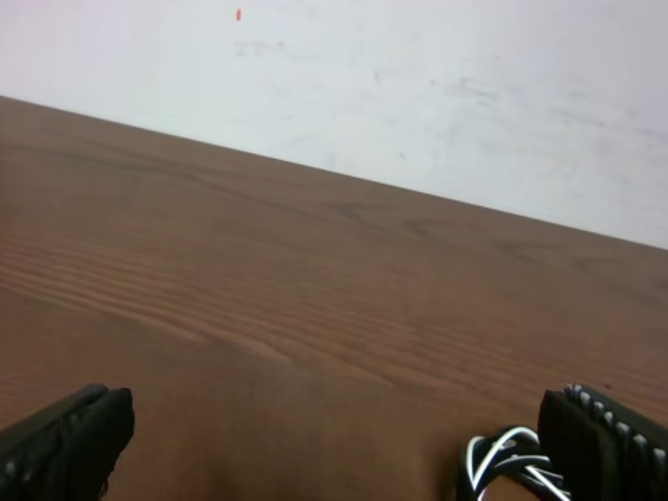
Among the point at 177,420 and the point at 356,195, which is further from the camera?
the point at 356,195

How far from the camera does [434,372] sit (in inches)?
13.31

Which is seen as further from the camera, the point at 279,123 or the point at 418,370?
the point at 279,123

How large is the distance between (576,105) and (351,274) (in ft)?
1.13

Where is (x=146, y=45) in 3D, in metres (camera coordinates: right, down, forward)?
(-0.228, -0.251, 0.552)

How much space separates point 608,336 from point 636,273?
0.16 metres

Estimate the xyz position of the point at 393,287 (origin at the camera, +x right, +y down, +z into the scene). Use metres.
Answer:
(0.055, 0.034, 0.418)

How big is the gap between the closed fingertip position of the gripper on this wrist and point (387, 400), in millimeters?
226

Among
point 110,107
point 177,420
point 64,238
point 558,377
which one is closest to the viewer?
point 177,420

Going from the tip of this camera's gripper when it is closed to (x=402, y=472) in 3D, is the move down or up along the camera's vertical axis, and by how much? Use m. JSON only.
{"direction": "down", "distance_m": 0.097}

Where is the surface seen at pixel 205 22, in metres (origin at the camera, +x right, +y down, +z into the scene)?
(-0.151, -0.267, 0.531)

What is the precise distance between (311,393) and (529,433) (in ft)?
0.45

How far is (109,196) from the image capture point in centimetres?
45.7

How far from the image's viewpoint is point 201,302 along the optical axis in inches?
13.96

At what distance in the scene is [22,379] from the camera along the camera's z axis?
0.887ft

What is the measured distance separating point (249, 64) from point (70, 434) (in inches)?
21.38

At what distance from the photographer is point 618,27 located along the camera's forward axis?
478 millimetres

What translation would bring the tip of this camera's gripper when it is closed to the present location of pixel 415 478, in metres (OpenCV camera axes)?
(0.047, 0.100, 0.168)

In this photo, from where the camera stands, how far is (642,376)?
1.234ft

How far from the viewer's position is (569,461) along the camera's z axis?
0.267ft

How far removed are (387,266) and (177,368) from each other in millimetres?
223

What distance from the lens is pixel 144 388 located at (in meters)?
0.28

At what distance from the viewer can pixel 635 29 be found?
0.48m

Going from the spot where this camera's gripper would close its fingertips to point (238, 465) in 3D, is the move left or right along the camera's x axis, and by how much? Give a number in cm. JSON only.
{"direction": "left", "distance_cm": 5.3}

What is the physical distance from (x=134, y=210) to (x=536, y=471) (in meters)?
0.40

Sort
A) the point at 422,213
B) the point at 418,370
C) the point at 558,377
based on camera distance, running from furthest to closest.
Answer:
1. the point at 422,213
2. the point at 558,377
3. the point at 418,370

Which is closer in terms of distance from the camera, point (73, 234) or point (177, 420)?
point (177, 420)
